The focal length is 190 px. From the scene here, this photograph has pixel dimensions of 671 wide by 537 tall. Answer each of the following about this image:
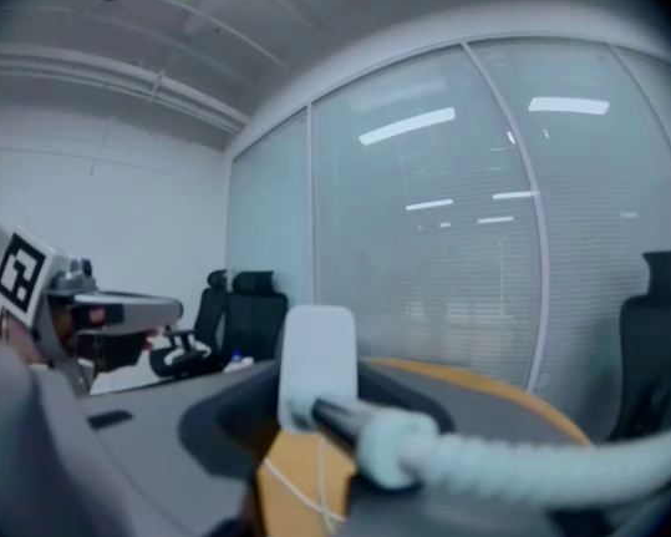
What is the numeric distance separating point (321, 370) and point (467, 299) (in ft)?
2.621

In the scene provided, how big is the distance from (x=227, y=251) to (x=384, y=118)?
1.672 metres

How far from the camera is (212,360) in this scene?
3.880 ft

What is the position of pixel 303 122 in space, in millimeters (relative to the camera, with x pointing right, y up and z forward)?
(-214, 1065, 1153)

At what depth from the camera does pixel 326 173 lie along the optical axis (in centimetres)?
104.2

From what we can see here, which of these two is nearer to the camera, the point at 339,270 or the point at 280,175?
the point at 339,270

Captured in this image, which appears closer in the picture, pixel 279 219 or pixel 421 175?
pixel 421 175

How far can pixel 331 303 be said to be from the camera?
1014 millimetres

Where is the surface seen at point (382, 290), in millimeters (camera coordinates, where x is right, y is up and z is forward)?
(222, -104, 866)

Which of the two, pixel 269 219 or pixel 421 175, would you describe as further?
pixel 269 219

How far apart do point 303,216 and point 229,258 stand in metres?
0.966

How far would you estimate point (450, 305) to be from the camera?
2.329ft

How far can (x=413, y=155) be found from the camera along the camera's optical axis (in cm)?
78.0

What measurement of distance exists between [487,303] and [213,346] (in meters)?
1.761

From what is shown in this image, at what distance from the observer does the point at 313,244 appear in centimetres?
107.4

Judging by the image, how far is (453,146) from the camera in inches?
26.88

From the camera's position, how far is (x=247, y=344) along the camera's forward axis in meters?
1.071
